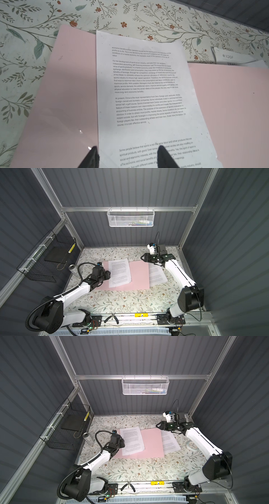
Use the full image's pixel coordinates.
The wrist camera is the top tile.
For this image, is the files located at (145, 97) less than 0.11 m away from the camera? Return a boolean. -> false
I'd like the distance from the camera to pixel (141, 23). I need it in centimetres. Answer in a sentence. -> The distance between the lens and pixel (141, 23) is 32.7 cm.
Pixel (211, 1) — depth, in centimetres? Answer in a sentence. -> The range from the camera to pixel (211, 1) is 45.9 cm.
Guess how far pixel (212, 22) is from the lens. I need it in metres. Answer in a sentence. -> Pixel (212, 22) lies at roughly 0.435 m from the camera.
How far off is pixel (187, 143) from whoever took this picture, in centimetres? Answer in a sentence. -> Pixel (187, 143) sits 24.9 cm from the camera.
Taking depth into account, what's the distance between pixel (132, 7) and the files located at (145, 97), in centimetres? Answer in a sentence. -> The distance separating pixel (132, 7) and the files located at (145, 97) is roughly 24.0 cm.
